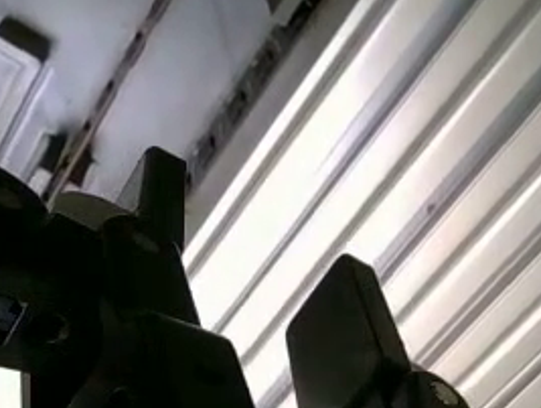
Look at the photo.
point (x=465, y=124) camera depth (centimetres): 27.7
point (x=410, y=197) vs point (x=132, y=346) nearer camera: point (x=132, y=346)
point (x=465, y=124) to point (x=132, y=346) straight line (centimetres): 20.5
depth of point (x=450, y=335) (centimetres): 31.4
